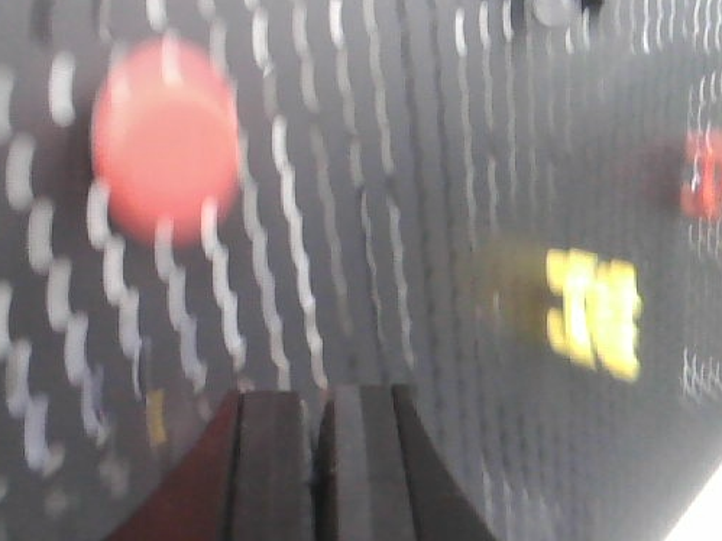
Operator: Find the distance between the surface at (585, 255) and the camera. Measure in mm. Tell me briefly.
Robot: It's about 379 mm away.
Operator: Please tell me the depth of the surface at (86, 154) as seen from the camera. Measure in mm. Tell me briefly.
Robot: About 174 mm from the camera.
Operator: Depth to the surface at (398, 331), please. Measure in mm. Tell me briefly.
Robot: 276 mm or so.
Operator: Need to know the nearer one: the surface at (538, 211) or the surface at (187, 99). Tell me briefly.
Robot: Pretty sure it's the surface at (187, 99).
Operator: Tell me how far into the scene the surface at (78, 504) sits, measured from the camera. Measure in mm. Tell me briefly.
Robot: 189 mm or so.
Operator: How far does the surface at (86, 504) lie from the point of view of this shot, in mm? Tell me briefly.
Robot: That's 190 mm.
